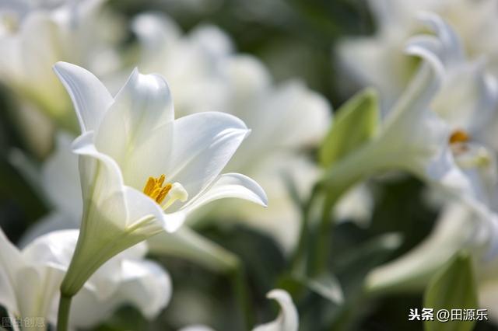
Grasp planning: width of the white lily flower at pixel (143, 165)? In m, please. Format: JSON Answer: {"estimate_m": 0.130}
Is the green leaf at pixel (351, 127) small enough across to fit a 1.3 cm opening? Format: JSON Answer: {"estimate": false}
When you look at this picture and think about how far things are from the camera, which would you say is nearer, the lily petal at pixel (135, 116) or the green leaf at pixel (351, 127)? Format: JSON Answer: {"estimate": "lily petal"}
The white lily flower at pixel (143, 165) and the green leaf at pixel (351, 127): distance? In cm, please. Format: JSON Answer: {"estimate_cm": 24.6}
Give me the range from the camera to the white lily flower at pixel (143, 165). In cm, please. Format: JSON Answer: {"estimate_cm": 76.7}
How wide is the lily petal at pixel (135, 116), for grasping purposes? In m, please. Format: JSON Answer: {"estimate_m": 0.041}
